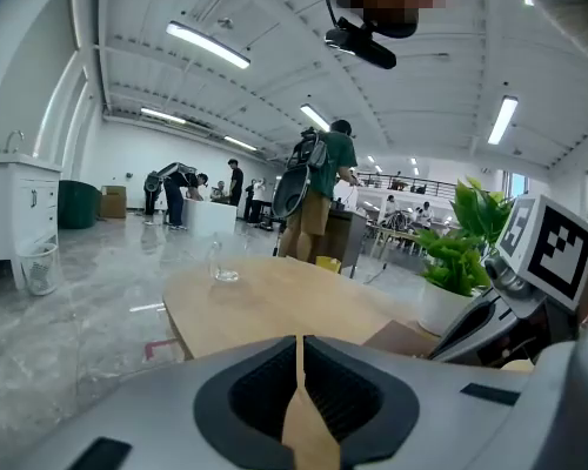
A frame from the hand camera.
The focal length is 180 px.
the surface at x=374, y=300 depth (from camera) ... 41 cm.
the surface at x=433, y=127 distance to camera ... 265 cm.
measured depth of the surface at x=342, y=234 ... 167 cm.
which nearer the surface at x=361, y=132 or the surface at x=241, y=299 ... The surface at x=241, y=299.
